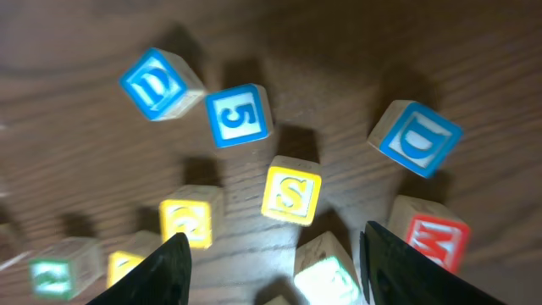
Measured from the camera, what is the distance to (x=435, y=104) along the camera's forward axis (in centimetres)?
16.5

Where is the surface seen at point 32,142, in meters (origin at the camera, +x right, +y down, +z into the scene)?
(-0.180, -0.006, 0.208)

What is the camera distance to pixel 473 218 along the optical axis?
0.173 metres

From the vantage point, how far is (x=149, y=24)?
180mm

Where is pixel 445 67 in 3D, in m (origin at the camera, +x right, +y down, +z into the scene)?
(0.104, -0.049, 0.160)

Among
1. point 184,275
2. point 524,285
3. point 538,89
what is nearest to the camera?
point 184,275

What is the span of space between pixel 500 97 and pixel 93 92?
26.2 centimetres

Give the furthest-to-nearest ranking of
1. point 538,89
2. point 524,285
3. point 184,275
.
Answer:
point 524,285
point 538,89
point 184,275

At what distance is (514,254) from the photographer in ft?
0.570

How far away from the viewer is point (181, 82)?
5.99 inches

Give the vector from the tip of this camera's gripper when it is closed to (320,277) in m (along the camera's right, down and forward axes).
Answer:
(0.031, 0.040, 0.067)

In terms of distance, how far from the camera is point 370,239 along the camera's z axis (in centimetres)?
8.8

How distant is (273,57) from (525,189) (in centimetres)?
17.4

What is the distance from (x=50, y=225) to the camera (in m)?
0.220

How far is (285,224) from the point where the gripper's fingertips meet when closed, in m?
0.099

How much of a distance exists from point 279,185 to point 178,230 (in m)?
0.070

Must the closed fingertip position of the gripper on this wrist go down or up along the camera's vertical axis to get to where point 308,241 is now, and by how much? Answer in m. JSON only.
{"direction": "down", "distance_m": 0.028}

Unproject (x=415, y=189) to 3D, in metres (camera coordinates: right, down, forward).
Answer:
(0.094, 0.025, 0.175)

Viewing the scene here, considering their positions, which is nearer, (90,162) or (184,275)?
(184,275)

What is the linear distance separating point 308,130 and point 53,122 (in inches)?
7.38

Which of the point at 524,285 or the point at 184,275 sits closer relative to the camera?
the point at 184,275

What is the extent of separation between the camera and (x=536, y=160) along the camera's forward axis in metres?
0.162

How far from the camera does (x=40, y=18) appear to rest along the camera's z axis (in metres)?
0.189

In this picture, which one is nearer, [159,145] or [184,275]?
[184,275]

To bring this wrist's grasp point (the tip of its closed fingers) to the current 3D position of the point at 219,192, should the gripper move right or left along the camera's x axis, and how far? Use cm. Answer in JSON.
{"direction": "left", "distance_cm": 3.2}

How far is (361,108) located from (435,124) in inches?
1.76

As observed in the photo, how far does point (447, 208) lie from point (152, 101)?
0.618 feet
